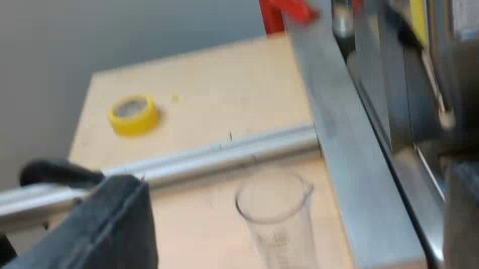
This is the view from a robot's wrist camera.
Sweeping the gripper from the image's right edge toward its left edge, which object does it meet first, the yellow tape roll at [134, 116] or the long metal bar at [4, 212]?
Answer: the yellow tape roll
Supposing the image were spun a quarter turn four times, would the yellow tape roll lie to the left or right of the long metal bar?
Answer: right
